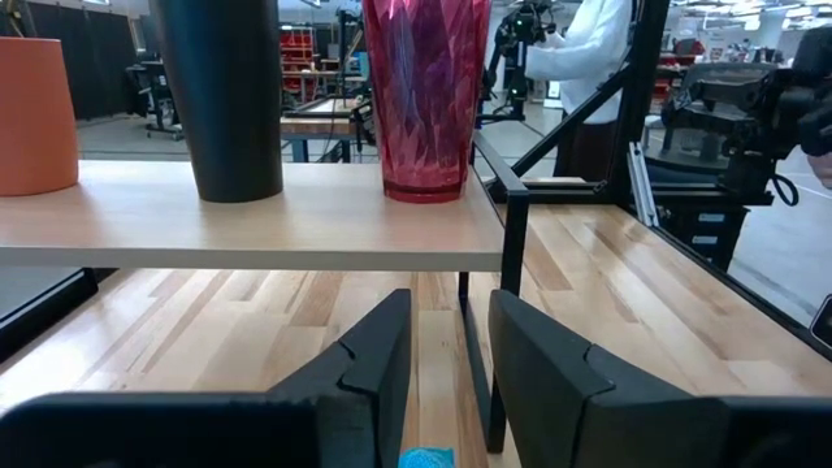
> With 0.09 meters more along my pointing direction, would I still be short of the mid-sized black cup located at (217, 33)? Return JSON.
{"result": true}
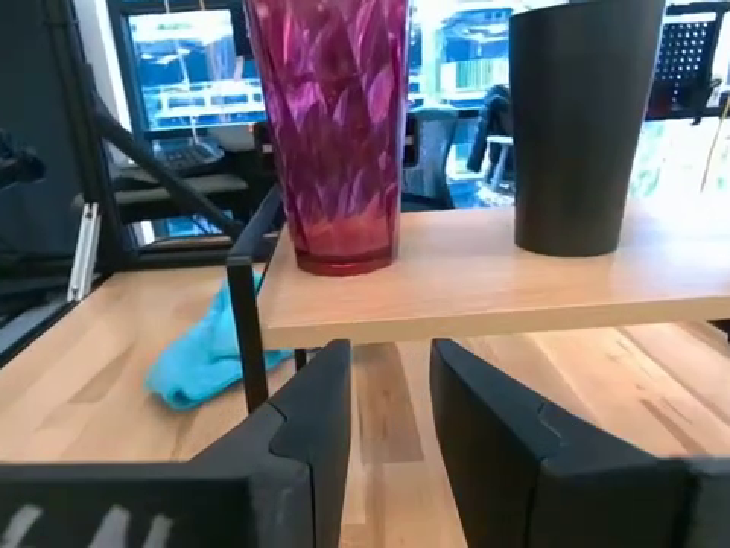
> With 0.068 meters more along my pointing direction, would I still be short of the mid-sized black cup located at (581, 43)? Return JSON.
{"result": true}
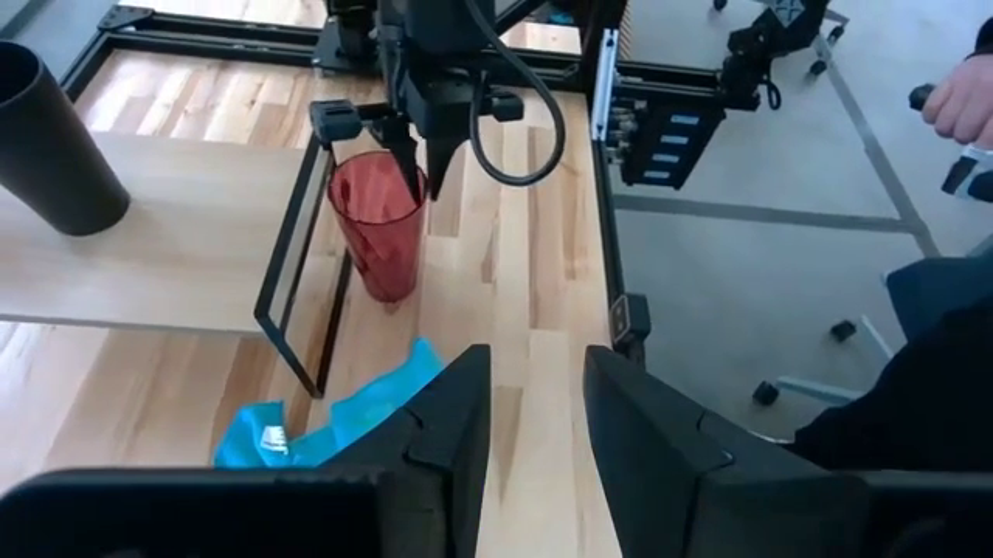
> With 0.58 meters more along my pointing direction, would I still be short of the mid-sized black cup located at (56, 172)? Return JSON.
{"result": false}
